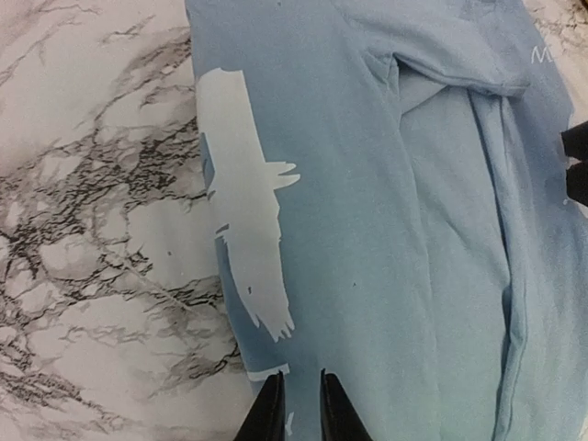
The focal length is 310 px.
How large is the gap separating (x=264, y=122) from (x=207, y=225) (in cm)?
5.3

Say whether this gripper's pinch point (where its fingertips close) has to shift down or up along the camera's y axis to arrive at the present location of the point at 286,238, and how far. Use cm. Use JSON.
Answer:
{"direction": "up", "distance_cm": 4.8}

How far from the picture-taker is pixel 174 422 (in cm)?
12.9

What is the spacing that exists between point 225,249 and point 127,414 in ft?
0.36

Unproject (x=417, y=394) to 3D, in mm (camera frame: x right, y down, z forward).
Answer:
(59, 85, 134)

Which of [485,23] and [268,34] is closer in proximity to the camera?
[268,34]

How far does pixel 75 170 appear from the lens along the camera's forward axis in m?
0.13

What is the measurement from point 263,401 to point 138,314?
0.09 m

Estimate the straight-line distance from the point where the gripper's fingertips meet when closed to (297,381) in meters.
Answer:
0.04

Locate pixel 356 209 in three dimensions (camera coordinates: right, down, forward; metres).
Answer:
(0.024, -0.007, 0.134)

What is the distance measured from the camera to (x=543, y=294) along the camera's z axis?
151 mm

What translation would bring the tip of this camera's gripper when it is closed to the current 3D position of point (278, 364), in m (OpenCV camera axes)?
(-0.010, 0.009, 0.037)

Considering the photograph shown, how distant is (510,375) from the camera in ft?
0.48

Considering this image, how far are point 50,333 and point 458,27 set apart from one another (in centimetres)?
29.8

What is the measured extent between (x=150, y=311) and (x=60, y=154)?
9.7cm

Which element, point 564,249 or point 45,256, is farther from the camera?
point 564,249

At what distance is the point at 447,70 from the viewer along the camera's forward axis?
140 millimetres

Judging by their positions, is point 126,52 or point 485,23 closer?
point 126,52

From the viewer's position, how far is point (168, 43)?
0.451 feet

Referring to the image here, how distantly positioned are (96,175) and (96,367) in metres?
0.10

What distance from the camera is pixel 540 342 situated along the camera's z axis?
150mm

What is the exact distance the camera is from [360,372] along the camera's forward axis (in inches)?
5.02

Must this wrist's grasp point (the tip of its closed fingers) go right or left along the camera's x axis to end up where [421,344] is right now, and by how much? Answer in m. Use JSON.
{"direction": "right", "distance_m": 0.057}

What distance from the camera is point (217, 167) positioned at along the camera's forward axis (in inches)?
4.97

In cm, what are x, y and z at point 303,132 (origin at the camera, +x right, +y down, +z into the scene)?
(0.2, -4.1, 13.2)
